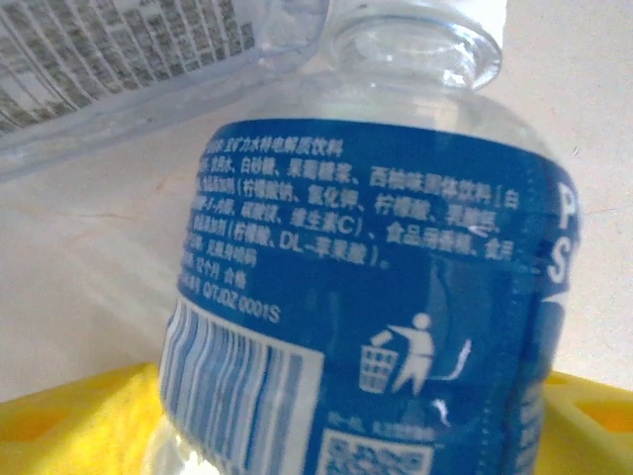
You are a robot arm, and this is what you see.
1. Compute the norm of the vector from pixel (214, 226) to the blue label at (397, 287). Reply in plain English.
Estimated: 34 mm.
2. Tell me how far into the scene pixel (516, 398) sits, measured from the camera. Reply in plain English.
Pixel (516, 398) sits about 61 mm away.
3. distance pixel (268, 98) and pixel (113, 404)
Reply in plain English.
Somewhere around 75 mm.
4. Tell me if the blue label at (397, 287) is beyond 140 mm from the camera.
no
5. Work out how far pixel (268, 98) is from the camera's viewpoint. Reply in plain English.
97 mm from the camera.
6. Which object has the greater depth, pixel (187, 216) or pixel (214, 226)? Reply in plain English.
Pixel (187, 216).
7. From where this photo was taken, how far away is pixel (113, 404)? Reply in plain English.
72 mm from the camera.
